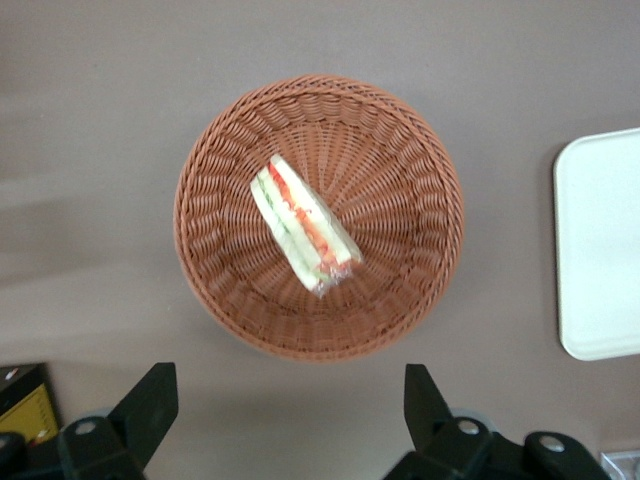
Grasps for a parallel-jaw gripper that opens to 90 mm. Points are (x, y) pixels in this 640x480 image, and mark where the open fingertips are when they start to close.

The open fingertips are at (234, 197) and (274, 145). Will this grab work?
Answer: No

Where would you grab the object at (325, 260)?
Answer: [[282, 268], [344, 214]]

